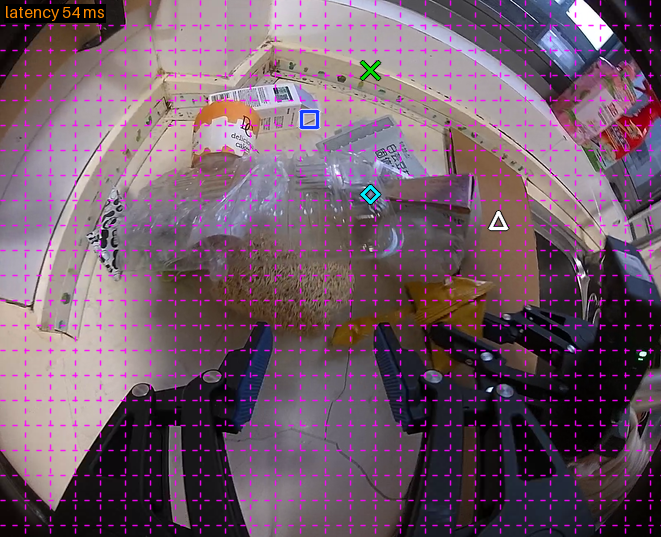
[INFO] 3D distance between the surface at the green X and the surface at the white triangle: 0.243 metres.
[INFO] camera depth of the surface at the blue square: 0.226 metres.
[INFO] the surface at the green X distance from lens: 0.250 metres.
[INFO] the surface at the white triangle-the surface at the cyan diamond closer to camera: The surface at the cyan diamond.
